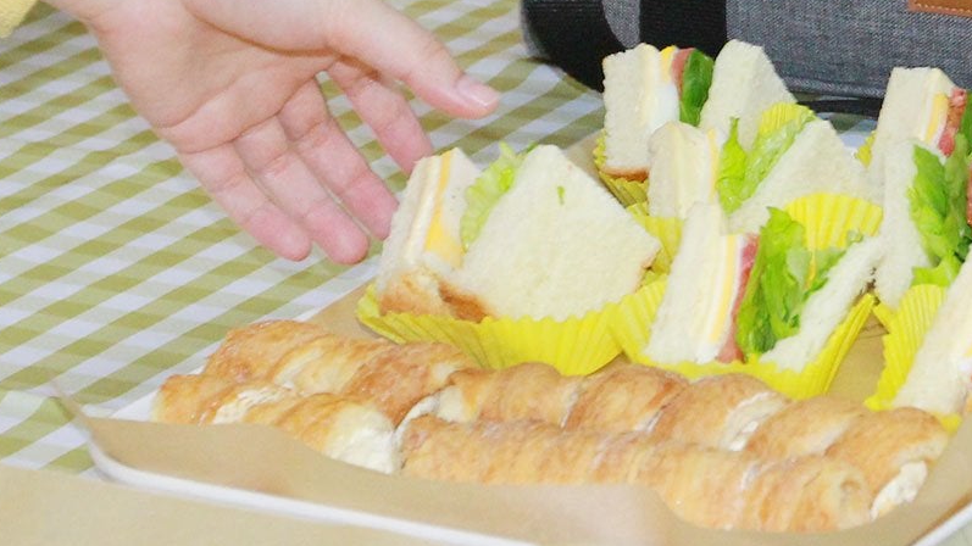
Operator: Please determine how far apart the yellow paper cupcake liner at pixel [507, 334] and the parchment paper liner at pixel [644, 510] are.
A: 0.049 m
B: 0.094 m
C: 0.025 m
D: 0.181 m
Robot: D: 0.181 m
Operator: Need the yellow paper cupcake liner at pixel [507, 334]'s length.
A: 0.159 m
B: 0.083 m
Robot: B: 0.083 m
